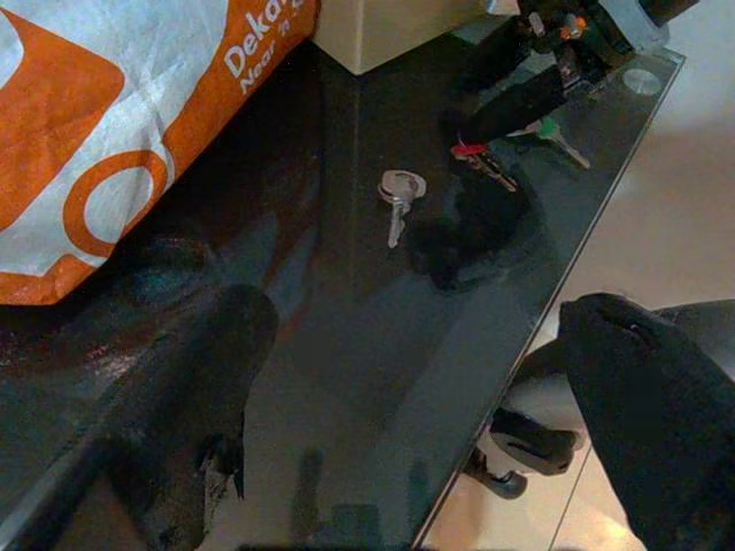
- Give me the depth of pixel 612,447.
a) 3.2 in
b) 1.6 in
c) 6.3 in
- a
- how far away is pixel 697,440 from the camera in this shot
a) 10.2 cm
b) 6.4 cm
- b
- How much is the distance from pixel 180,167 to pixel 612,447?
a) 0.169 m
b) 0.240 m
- b
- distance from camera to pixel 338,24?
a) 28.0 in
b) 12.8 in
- b
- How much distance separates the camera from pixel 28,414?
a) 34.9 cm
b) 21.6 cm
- b
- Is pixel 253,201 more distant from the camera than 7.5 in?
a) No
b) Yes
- b
